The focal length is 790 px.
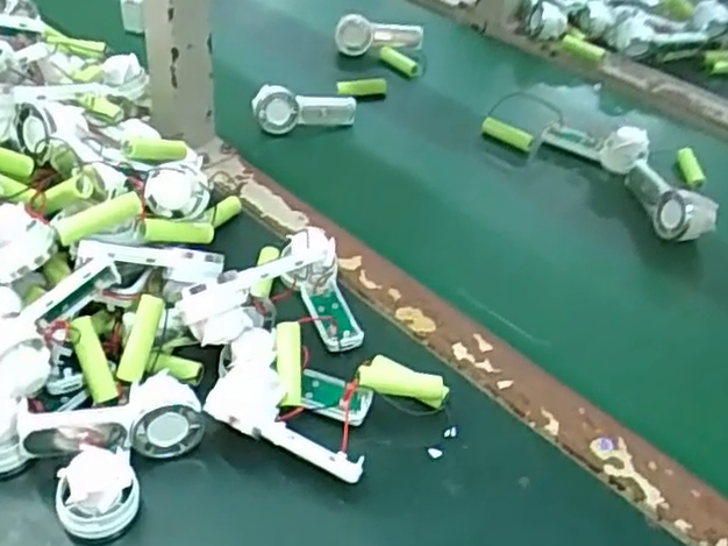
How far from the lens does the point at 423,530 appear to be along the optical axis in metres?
0.42

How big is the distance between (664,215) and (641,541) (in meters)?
0.29

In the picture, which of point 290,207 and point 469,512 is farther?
point 290,207

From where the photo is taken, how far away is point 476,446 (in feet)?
1.54

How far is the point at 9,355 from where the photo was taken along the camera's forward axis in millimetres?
419

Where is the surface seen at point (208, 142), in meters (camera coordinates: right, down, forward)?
(-0.136, -0.114, 0.686)

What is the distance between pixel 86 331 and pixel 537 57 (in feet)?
1.97

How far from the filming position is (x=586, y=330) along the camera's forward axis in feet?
2.21

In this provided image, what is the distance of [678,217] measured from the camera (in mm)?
623

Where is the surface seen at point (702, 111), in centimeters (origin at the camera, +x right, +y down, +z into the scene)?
(33.5, -16.0, 78.8)

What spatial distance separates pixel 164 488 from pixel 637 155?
0.49 metres

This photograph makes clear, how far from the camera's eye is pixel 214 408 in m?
0.44

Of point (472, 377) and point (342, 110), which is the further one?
point (342, 110)

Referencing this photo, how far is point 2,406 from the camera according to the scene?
41.9 centimetres

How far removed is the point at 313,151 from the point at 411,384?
319 mm

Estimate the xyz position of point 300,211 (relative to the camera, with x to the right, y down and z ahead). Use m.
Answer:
(-0.050, -0.048, 0.616)

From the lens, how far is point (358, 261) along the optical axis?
58.4cm

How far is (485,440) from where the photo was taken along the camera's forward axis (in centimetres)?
47.2

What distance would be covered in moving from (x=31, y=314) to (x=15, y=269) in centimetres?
3.3

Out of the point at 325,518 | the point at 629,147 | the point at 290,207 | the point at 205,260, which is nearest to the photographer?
the point at 325,518

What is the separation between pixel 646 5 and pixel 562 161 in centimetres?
26.0

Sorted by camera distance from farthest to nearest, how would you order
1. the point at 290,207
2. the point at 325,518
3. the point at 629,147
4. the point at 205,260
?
the point at 629,147, the point at 290,207, the point at 205,260, the point at 325,518

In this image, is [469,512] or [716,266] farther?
[716,266]
